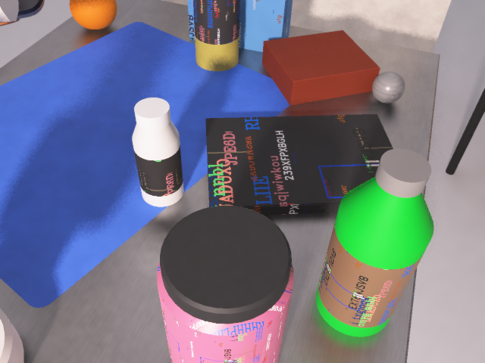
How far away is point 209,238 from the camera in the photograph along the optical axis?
0.278 m

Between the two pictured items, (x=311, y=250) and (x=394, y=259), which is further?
(x=311, y=250)

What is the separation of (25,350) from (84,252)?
0.094 metres

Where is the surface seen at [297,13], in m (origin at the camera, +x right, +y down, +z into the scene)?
(0.113, -0.345, 0.954)

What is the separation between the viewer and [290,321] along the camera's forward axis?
37.7 centimetres

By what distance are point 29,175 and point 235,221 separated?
0.966 feet

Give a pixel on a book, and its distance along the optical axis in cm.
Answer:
[292, 160], 49.4 cm

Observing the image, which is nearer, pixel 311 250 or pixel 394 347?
pixel 394 347

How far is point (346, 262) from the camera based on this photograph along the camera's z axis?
31.8 cm

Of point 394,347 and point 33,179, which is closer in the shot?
point 394,347

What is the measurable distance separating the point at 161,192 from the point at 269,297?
220 mm

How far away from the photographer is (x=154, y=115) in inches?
15.46

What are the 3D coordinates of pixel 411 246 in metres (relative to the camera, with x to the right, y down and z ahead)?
(0.106, 0.041, 0.292)

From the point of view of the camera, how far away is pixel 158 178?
0.431 meters

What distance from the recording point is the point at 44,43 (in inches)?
26.59

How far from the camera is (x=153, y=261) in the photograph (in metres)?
0.414

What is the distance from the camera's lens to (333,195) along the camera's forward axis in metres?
0.460

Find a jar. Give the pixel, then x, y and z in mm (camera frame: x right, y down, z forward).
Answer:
(225,286), at (-9, 58, 255)

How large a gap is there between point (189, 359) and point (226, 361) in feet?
0.089
